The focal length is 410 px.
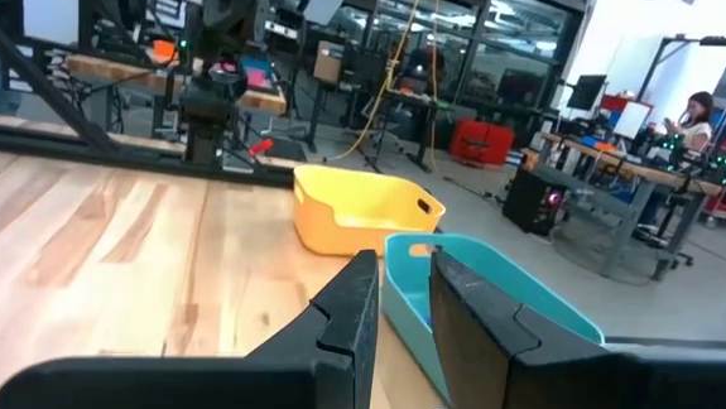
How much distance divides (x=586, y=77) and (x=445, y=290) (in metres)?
4.615

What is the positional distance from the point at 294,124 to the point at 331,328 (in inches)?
190.53

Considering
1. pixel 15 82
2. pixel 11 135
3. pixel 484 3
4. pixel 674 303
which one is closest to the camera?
pixel 11 135

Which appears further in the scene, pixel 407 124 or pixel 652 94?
pixel 407 124

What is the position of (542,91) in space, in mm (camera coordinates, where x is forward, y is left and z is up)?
(5560, -2476, 1558)

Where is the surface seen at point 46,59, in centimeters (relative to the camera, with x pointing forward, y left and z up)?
(153.6, 117.8, 53.8)

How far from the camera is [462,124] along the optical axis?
17.396 ft

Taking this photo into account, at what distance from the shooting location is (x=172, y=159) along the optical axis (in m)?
0.690

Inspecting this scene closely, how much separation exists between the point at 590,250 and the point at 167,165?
3586 mm

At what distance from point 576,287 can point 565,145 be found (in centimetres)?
154.9

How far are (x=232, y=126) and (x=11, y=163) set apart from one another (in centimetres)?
30.3

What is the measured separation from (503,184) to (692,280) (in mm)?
2017

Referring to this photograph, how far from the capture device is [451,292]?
84 millimetres

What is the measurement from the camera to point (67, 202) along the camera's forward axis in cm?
51.1

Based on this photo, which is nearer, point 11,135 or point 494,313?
point 494,313

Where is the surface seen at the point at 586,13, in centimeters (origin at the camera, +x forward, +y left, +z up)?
(523.3, -292.6, 250.2)

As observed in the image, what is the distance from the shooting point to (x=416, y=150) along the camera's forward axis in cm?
530.0

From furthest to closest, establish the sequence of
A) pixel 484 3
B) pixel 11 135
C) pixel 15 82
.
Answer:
pixel 484 3, pixel 15 82, pixel 11 135

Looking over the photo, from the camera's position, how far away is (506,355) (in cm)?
6.1

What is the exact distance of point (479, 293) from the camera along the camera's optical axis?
0.080 m

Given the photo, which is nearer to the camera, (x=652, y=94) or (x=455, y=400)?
(x=455, y=400)

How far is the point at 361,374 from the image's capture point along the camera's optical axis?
66 millimetres

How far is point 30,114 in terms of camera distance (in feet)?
6.631
